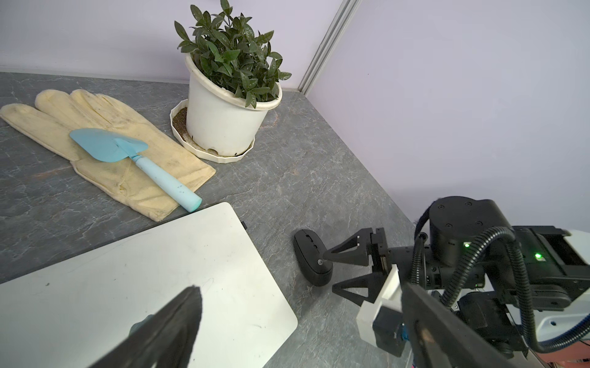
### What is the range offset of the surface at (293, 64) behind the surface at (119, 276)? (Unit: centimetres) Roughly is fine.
about 48cm

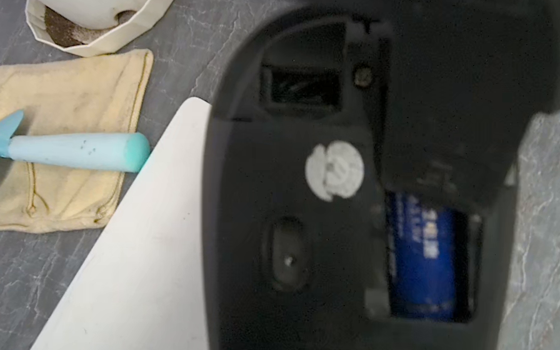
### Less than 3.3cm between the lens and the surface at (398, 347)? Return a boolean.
false

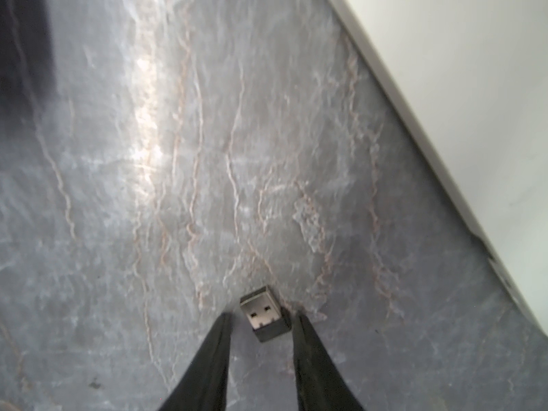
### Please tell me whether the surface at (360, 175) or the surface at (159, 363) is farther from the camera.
the surface at (159, 363)

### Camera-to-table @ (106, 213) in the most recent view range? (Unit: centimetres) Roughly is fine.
about 8cm

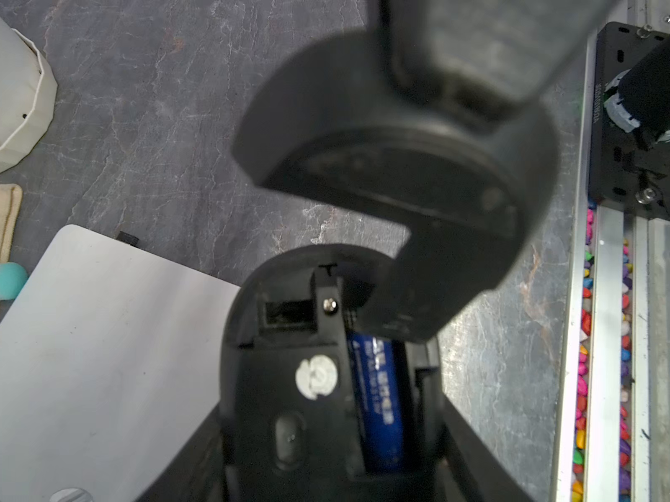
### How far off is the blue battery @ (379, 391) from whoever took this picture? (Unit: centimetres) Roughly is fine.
about 7cm

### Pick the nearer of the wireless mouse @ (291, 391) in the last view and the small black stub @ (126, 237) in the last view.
the wireless mouse

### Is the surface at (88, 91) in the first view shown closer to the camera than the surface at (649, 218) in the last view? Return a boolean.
false

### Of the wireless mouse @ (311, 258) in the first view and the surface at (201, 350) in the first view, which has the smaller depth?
the surface at (201, 350) in the first view

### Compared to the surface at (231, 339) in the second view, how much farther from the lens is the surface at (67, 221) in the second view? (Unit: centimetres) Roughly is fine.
about 24cm

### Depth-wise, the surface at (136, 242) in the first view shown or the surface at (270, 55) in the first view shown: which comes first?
the surface at (136, 242) in the first view shown

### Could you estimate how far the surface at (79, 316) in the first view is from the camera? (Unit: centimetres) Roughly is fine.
about 20cm

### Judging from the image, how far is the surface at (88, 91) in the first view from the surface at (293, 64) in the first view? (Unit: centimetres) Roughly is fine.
about 55cm

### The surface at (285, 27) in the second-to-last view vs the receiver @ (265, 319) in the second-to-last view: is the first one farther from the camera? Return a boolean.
false

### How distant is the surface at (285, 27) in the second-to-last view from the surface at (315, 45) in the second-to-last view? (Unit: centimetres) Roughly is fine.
about 1cm

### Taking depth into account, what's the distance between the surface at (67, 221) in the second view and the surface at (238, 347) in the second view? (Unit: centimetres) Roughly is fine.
about 28cm

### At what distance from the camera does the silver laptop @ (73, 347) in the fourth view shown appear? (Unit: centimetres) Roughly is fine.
about 19cm

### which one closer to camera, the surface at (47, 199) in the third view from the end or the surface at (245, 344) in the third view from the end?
the surface at (245, 344) in the third view from the end

